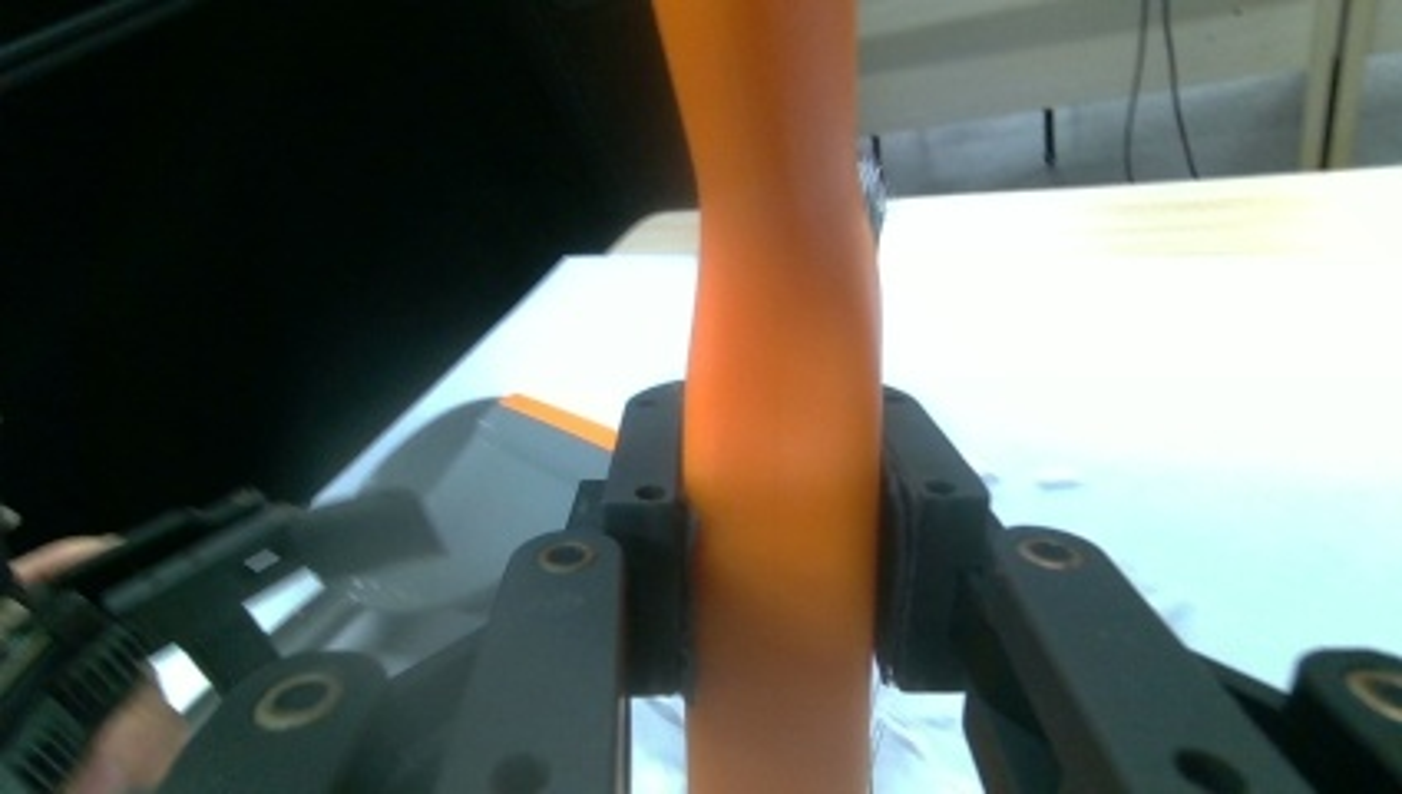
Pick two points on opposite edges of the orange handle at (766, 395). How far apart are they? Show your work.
True size ≈ 2.1 cm
Opposite edges: (686, 399), (877, 391)
Size in pixels = sqrt((877 - 686)^2 + (399 - 391)^2) = 191 px
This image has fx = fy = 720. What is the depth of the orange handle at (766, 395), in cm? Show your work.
Distance = focal length * true size / size in pixels = 720 * 2.1 / 191 = 7.9 cm
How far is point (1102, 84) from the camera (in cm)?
124.2
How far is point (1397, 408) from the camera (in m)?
0.24
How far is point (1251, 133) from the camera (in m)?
1.21
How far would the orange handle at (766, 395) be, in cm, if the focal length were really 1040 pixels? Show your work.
Distance = focal length * true size / size in pixels = 1040 * 2.1 / 191 = 11.4 cm
